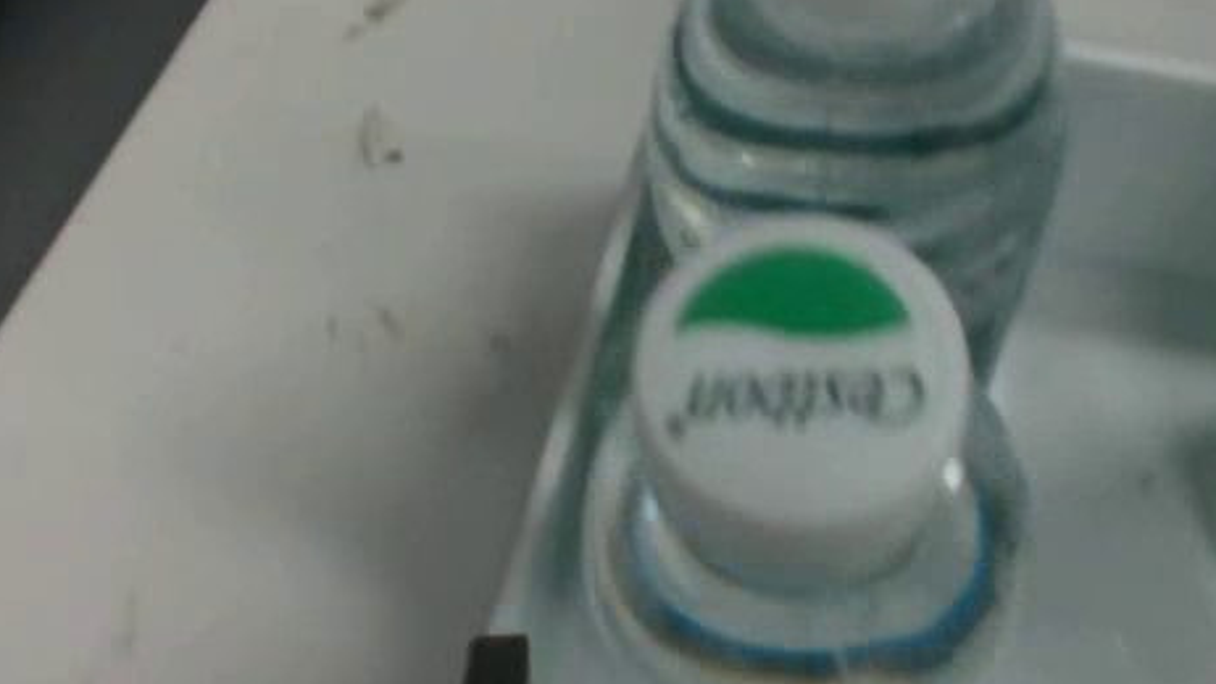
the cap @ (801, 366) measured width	1.2 in
